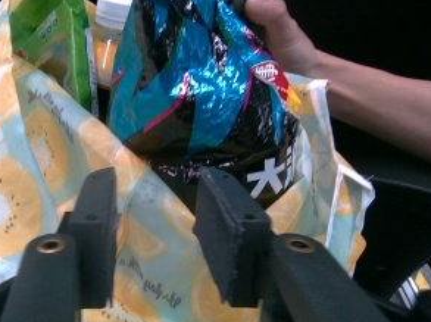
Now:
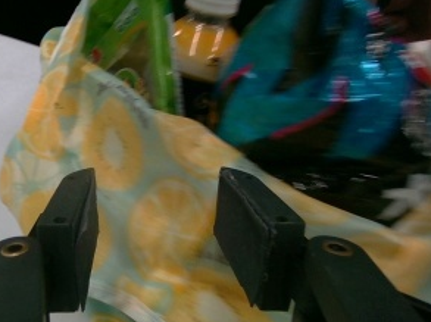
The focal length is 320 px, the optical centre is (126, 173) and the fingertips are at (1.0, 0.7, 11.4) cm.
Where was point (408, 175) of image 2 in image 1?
[264, 160]
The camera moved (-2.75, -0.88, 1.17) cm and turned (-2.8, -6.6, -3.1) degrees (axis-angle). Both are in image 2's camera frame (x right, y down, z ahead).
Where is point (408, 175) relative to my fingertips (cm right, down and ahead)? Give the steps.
Match in image 1: (264, 160)
Lens distortion: small
Without the rotation = (264, 160) rotated by (2.8, 6.6, 3.1) degrees = (312, 152)
Parallax in x = 312 - 408 = -96 px
Pixels from centre = 312 - 126 = 186 px
Depth = (focal length · move right - pixels from centre · move ahead) / parallax = (320 · (-2.75) - 186 · 1.17) / (-96) = (-880 - 217.62) / (-96) = -1097.62 / (-96) = 11.4 cm
Right of the camera = (x - centre x) · depth / focal length = (408 - 126) · 11.4 / 320 = 10.0 cm
Down from the camera = (y - centre y) · depth / focal length = (175 - 173) · 11.4 / 320 = 0.1 cm
From the fingertips = (right, down, depth) - fingertips = (10.0, 0.1, 11.4) - (1.0, 0.7, 11.4) = (9.0, -0.6, 0.0) cm
If I closed now, would that point be between the fingertips? no
